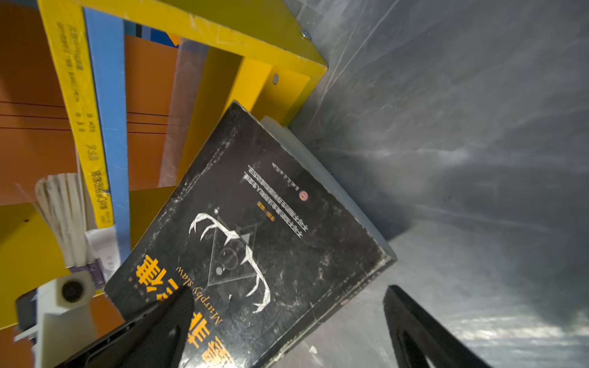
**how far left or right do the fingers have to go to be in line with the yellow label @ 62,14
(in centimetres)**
9.0 cm to the left

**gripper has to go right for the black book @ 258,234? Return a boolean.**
False

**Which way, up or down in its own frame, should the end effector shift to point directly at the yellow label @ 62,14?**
Up

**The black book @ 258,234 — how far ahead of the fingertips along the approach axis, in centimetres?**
5.4 cm

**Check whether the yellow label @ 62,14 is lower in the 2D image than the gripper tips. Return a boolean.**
False

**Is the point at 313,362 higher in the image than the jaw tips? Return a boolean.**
False

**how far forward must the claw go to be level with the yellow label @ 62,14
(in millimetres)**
42 mm

